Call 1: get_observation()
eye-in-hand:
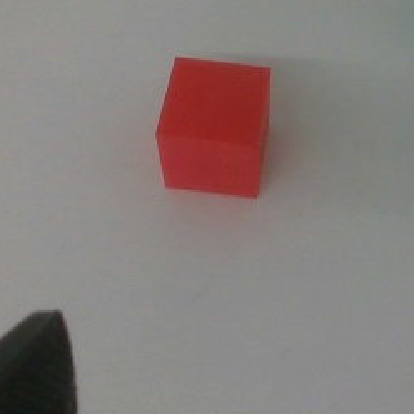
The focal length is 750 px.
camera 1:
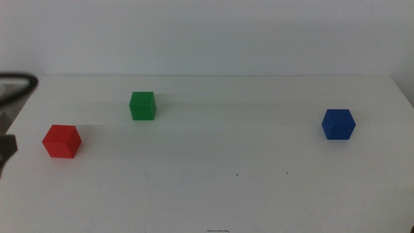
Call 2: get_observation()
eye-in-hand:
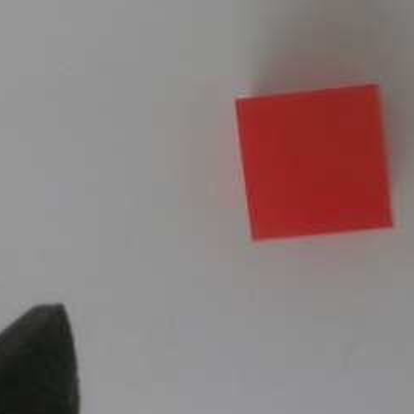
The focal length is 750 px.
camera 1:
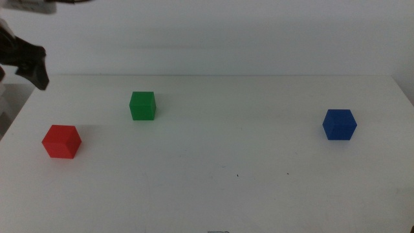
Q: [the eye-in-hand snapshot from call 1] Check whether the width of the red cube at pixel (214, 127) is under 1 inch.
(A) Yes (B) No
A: (B) No
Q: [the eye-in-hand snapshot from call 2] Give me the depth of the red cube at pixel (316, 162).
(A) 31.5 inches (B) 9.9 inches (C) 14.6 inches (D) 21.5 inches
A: (B) 9.9 inches
